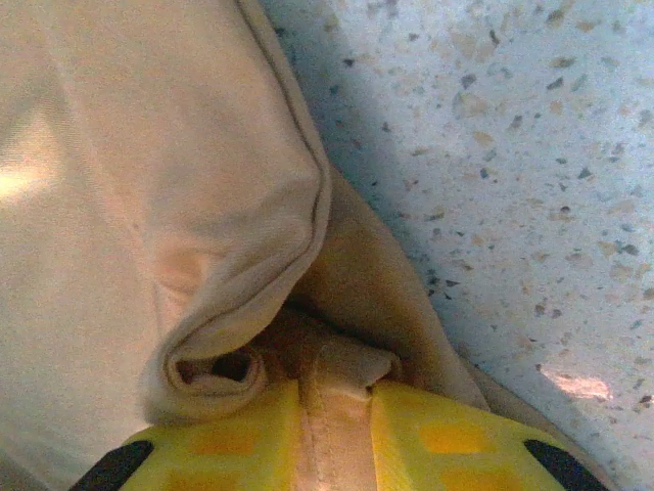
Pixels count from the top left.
Operator: Pixel column 423, row 373 vs the tan cloth at column 123, row 205: is the first one farther from the camera? Answer yes or no.
Robot: no
Operator: Find the distance between pixel column 111, row 159 and pixel column 61, row 308. I need it in inches. No need to be exact. Number only.
Robot: 3
Operator: what is distance of pixel column 278, row 164 to the camera
I need it in inches. No need to be exact. Number only.
Robot: 3
